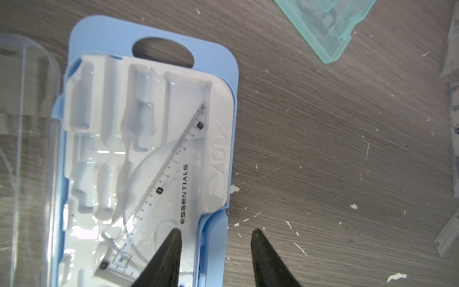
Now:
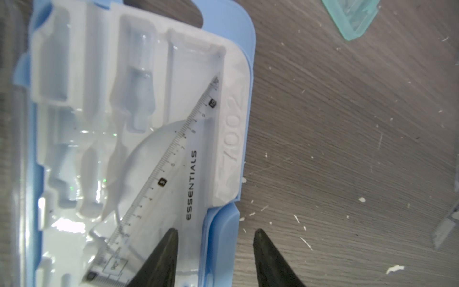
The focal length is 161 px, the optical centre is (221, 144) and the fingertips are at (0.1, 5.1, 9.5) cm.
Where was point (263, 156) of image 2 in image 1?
[254, 167]
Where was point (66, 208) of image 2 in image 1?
[83, 213]
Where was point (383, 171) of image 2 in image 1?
[373, 179]
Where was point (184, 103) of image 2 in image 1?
[178, 126]
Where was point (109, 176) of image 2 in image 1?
[118, 186]
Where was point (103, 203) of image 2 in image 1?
[113, 209]
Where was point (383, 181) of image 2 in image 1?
[375, 188]
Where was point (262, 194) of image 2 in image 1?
[255, 201]
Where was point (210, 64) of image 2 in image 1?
[199, 94]
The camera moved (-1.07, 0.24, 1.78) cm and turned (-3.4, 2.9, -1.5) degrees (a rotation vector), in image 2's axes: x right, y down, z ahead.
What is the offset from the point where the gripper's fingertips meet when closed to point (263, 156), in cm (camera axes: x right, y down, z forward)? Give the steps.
Match in image 1: (254, 167)
Lens distortion: small
Corrected for the turn = (254, 167) rotated by (3.4, -2.9, 1.5) degrees = (245, 158)
Shift in x = 245 - 263 = -18 px
Pixels from centre = 245 - 221 = 24 px
Depth = (focal length * move right - pixels from centre * move ahead) / shift = (161 * (-1.07) - 24 * 1.78) / (-18) = (-172.27 - 42.72) / (-18) = -214.99 / (-18) = 11.9 cm
Right of the camera = (x - centre x) * depth / focal length = (263 - 221) * 11.9 / 161 = 3.1 cm
Down from the camera = (y - centre y) * depth / focal length = (156 - 144) * 11.9 / 161 = 0.9 cm
Offset = (right, down, depth) - fingertips = (3.1, 0.9, 11.9) - (0.1, 5.1, 9.5) = (3.0, -4.2, 2.4) cm
Is that point where the fingertips would close? no
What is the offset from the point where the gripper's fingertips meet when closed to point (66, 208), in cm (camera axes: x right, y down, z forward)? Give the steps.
Match in image 1: (83, 213)
Lens distortion: small, but non-square pixels can throw off triangulation
Depth: about 7.6 cm
Right of the camera: about -7.3 cm
Down from the camera: about 2.8 cm
Offset = (right, down, depth) - fingertips = (-7.3, 2.8, 7.6) - (0.1, 5.1, 9.5) = (-7.4, -2.3, -1.9) cm
Is that point where the fingertips would close? no
